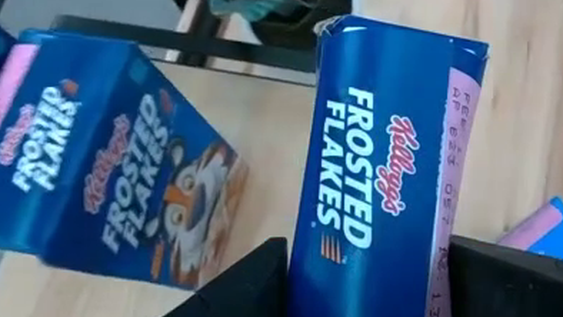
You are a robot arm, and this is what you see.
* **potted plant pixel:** not in frame
